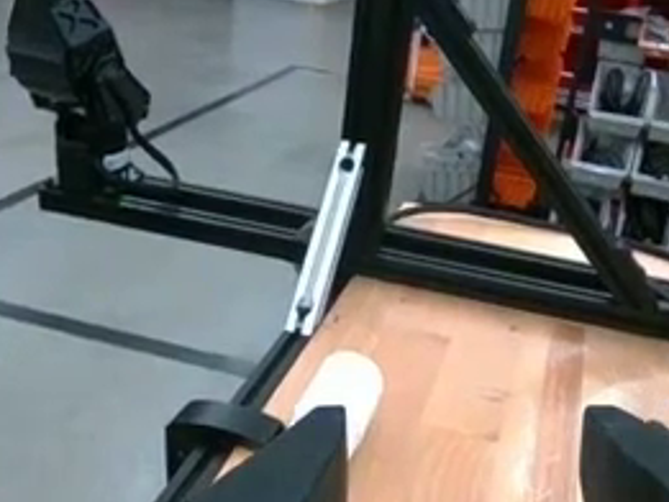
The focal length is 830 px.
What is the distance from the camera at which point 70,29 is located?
0.651 metres

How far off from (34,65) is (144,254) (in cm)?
198.2

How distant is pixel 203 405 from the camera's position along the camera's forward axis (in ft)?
1.551

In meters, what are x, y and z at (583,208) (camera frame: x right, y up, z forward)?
(0.182, 0.030, 0.598)

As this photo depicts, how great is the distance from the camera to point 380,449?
0.460 m

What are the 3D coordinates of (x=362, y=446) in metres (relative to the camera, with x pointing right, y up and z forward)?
(0.016, -0.110, 0.461)

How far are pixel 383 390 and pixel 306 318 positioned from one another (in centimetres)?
8.9

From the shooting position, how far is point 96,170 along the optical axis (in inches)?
27.96

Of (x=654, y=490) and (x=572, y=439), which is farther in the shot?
(x=572, y=439)

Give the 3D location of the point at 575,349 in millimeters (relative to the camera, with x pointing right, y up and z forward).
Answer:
(173, -71, 584)

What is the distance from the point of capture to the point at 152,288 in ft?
7.932

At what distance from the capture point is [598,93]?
212.5 cm

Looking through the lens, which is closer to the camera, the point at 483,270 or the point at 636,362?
the point at 636,362

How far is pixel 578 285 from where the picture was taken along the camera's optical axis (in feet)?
2.124

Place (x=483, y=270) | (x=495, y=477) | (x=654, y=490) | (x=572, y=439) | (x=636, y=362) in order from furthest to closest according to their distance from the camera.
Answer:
(x=483, y=270) → (x=636, y=362) → (x=572, y=439) → (x=495, y=477) → (x=654, y=490)

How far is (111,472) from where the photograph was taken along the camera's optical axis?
5.460 feet

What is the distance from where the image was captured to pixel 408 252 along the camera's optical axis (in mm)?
676

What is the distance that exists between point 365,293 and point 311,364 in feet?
0.380

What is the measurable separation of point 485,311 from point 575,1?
198.3 cm

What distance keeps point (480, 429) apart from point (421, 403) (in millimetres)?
41

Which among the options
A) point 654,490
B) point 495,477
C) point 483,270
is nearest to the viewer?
point 654,490

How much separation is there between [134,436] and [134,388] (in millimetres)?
192
